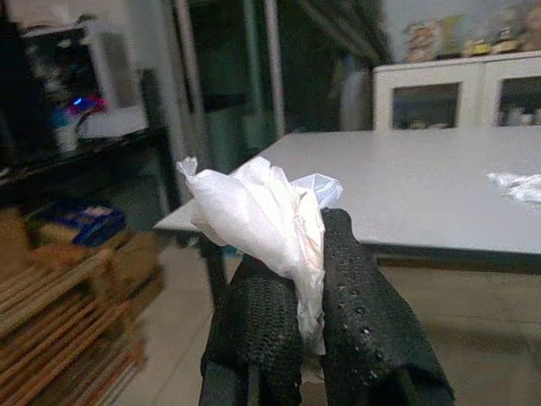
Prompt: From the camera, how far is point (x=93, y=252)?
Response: 100.6cm.

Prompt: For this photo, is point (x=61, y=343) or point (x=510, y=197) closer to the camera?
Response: Point (x=510, y=197).

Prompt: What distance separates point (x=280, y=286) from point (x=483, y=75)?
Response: 132.2cm.

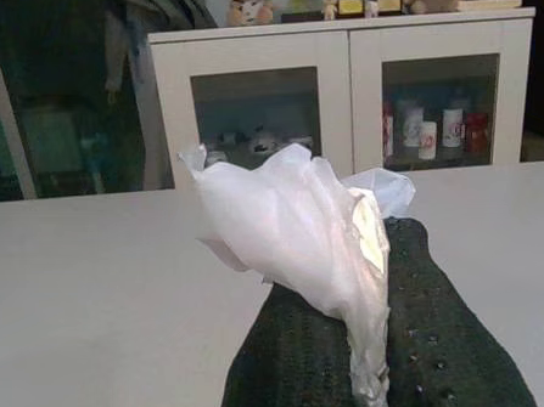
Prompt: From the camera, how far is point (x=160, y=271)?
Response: 42.5cm.

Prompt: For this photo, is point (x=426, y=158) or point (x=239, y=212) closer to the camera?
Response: Point (x=239, y=212).

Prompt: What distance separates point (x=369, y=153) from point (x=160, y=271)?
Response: 62.2cm.

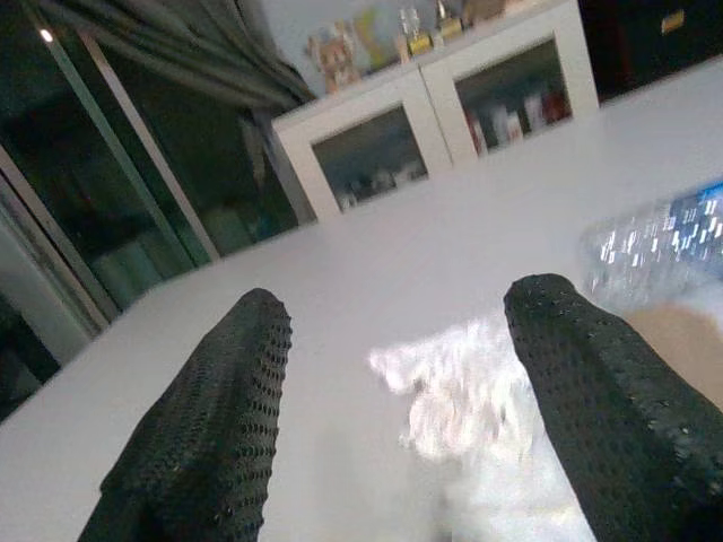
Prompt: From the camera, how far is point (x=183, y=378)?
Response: 7.1cm.

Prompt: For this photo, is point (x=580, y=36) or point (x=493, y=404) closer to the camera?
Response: Point (x=493, y=404).

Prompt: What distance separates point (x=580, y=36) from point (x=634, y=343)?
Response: 110.2cm.

